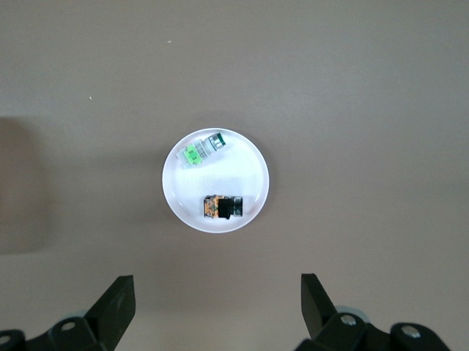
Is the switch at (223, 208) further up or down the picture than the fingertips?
Up
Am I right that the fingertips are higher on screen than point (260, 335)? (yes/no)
Yes
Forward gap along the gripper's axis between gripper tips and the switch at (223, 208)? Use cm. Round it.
Approximately 32cm
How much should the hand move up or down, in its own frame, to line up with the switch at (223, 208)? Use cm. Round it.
Down by 3cm
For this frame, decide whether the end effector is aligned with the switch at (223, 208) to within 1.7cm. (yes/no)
No
